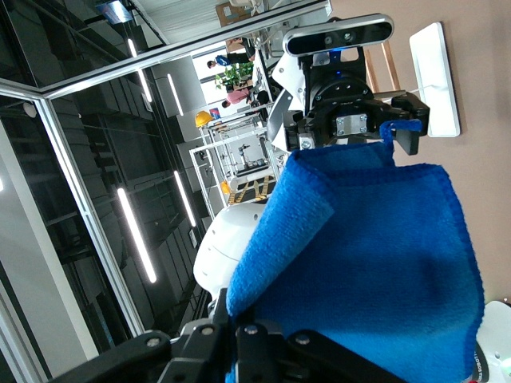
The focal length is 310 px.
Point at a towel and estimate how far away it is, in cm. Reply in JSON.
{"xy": [359, 257], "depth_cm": 15.6}
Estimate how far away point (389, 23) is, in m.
0.290
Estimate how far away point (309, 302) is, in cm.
15.1
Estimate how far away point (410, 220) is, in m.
0.159
